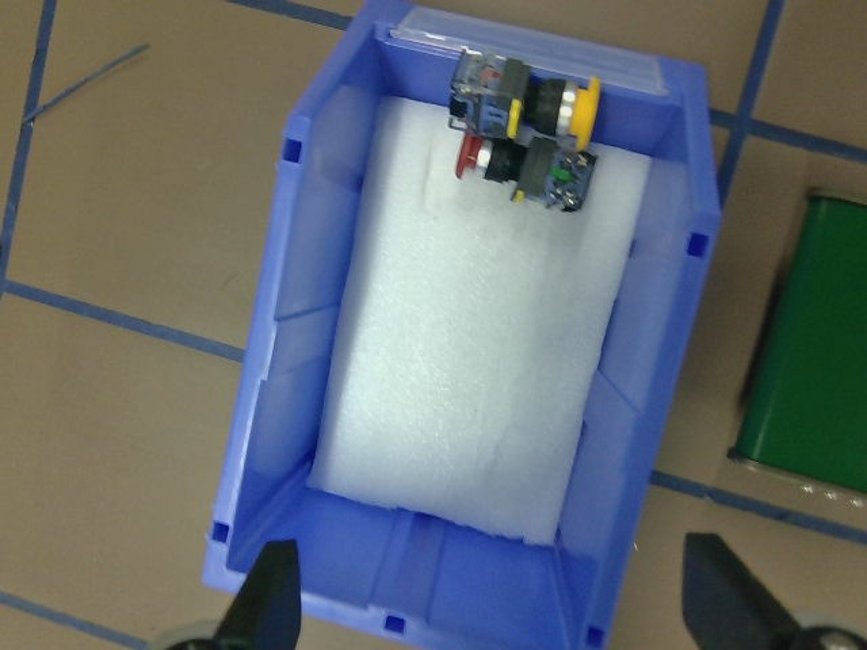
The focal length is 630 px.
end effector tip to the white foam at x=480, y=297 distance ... 25 cm
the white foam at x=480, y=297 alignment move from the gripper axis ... right 1 cm / up 5 cm
